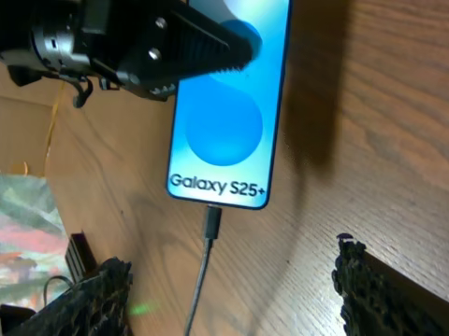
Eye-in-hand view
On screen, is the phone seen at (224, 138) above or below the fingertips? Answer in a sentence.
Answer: In the frame, the phone seen at (224, 138) is above the fingertips.
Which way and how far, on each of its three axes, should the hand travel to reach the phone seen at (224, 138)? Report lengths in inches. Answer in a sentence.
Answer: Travel 0.1 inches to the right, 0.2 inches up and 4.7 inches forward.
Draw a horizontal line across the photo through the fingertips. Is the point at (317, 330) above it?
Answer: No.
